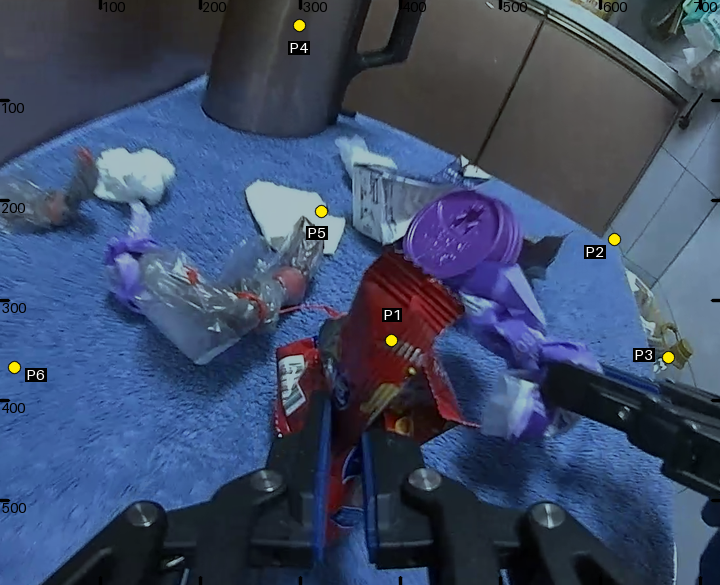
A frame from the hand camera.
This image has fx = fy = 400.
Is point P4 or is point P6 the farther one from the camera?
point P4
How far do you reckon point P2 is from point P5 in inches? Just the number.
41
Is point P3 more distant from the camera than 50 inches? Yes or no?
No.
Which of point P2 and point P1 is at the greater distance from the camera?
point P2
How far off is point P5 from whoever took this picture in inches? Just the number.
12
